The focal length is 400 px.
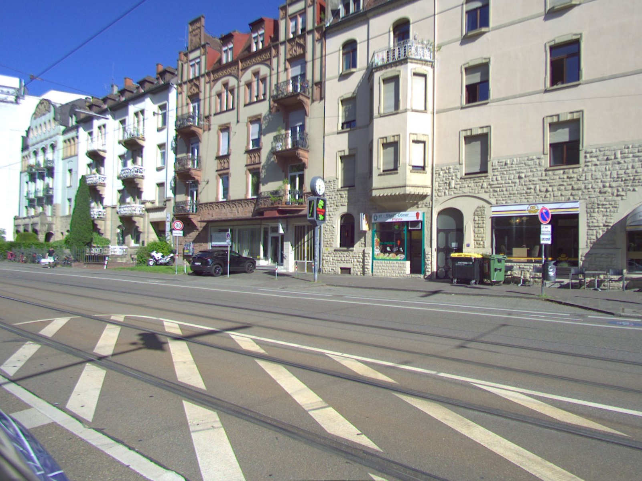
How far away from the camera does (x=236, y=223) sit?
98.3 feet

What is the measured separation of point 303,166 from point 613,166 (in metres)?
16.7

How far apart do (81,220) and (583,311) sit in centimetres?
3644

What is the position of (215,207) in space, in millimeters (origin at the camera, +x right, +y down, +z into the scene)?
(-8224, -2531, 31745)

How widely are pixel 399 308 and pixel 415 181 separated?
10368 millimetres

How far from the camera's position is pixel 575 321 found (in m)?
9.32

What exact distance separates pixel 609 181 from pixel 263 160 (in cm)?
2048

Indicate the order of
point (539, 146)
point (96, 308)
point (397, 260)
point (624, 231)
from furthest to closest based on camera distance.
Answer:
1. point (397, 260)
2. point (539, 146)
3. point (624, 231)
4. point (96, 308)

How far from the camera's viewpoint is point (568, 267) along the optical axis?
1647 cm

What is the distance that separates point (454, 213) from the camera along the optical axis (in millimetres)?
19923

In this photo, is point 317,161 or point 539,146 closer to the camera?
point 539,146

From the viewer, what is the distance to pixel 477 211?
19.0m

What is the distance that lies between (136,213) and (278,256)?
14.5 meters

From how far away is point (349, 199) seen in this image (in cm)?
2366

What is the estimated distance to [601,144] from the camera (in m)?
15.9

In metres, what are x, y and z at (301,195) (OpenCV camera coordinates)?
(-1.25, -2.86, 26.04)

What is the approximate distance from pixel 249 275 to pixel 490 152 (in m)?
14.9

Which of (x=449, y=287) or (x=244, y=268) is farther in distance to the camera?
(x=244, y=268)

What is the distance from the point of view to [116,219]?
42.0 m

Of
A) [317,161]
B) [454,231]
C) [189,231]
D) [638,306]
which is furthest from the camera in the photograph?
[189,231]

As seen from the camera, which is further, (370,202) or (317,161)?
(317,161)

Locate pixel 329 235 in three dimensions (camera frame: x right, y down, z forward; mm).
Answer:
(541, -325, 24603)

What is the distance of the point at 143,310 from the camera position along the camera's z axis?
10.2m
